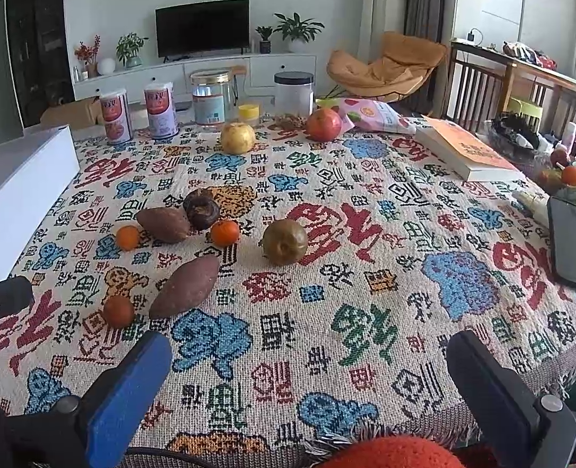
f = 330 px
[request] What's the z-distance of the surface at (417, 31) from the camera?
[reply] 2.206 m
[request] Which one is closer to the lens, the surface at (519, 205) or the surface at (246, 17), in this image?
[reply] The surface at (519, 205)
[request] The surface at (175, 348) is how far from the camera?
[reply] 0.264 m
